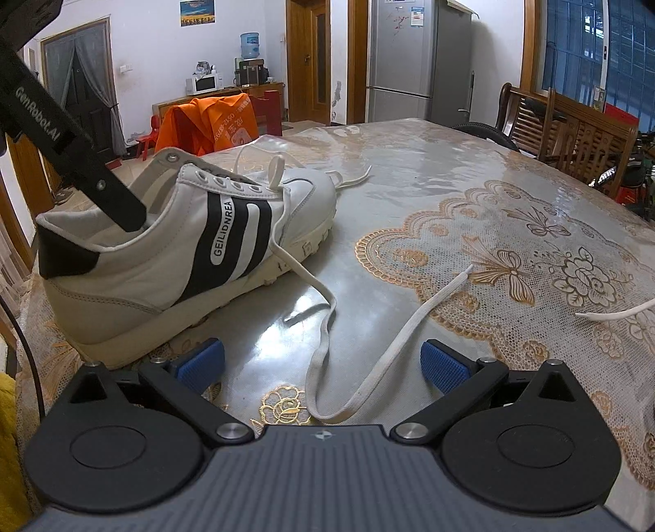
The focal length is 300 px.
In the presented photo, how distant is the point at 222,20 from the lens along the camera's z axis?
2.756 m

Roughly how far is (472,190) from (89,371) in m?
0.395

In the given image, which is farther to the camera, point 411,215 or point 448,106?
point 448,106

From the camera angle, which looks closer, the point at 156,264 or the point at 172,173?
the point at 156,264

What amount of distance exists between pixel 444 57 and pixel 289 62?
237.2 cm

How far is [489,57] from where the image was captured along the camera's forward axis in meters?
1.648

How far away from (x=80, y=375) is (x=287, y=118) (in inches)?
168.50

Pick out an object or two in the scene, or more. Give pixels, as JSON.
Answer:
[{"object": "loose white lace", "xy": [392, 348]}]

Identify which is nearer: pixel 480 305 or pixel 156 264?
pixel 156 264

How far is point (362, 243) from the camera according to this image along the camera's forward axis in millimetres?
242

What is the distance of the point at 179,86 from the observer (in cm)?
298.9

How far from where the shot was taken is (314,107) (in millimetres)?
3600

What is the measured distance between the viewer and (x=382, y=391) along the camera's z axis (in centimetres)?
14.0

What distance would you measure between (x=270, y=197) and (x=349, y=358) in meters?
0.103

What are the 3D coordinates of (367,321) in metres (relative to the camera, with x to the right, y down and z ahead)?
(0.025, 0.032, 0.177)

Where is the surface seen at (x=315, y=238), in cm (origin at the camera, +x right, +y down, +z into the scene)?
(-0.6, -2.0, 21.1)

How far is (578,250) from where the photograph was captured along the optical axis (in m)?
0.239

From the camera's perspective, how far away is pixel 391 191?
12.77 inches
